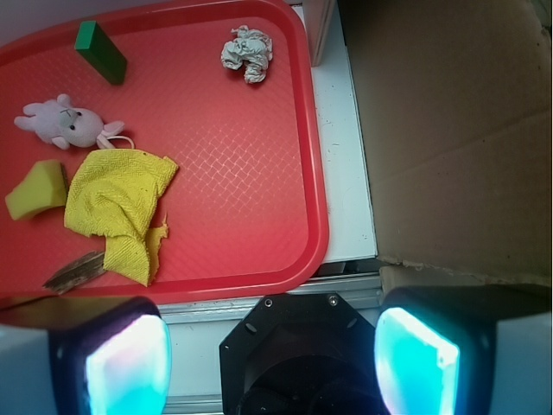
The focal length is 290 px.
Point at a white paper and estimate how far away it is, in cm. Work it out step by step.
Location: (246, 54)
Opposite edges: (226, 43), (268, 64)
Apparent span = √((268 - 226)² + (64 - 43)²) = 47 px
Physical span ≈ 4.9 cm
Distance from the camera = focal length · physical span / apparent span = 290 · 4.9 / 47 = 30.2 cm
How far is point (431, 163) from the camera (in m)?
0.184
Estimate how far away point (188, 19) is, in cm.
31.2
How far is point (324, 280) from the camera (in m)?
0.303
